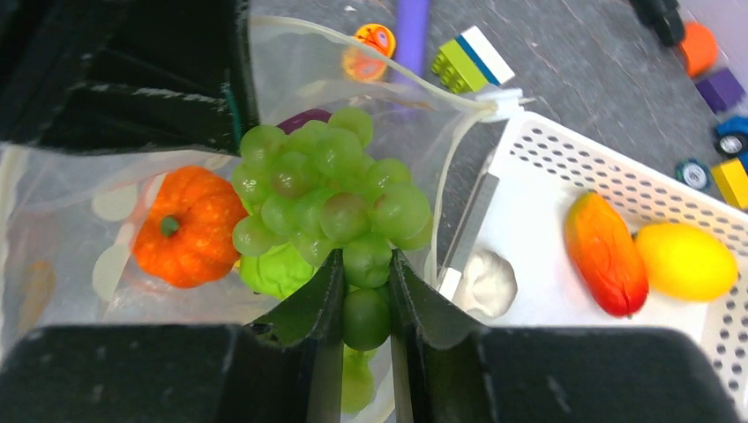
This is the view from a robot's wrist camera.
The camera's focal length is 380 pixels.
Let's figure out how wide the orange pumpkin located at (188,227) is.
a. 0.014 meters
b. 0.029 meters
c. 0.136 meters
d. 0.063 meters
d

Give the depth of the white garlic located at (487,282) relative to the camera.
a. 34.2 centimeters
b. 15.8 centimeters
a

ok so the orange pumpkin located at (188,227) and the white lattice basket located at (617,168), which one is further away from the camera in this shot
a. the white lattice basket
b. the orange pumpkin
a

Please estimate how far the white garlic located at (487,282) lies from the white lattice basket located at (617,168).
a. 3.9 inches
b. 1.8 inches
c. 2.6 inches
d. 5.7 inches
d

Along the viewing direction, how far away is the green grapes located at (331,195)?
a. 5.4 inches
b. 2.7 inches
a

